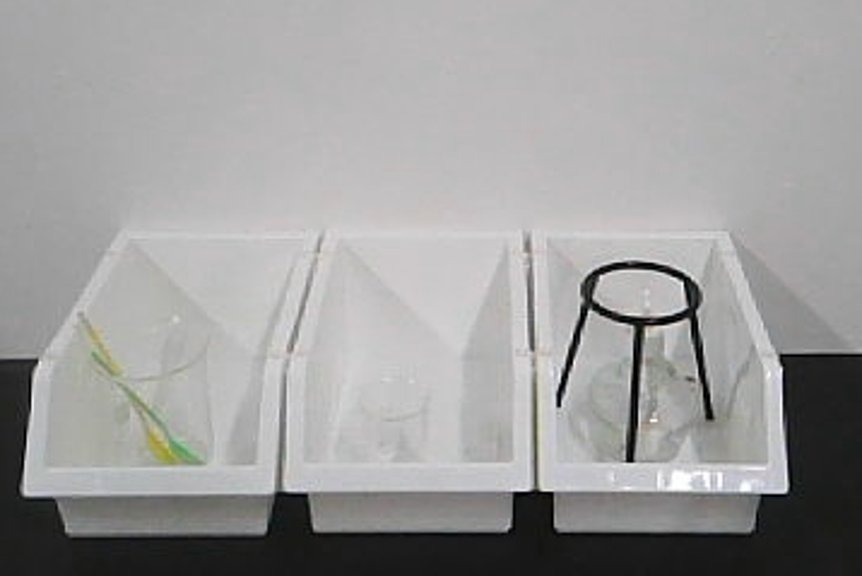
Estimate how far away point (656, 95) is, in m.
0.87
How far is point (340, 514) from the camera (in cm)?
76.1
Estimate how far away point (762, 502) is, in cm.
74.5
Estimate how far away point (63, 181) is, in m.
0.90
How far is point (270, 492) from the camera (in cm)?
73.0
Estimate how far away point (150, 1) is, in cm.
83.9
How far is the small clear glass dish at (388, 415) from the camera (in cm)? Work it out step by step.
Physical size ≈ 4.9 cm
Endpoints: (355, 415), (422, 415)
Apparent size = 422 − 355 = 67 px
Focal length ≈ 1180 px
Depth = focal length × physical size / apparent size = 1180 × 4.9 / 67 = 86.3 cm
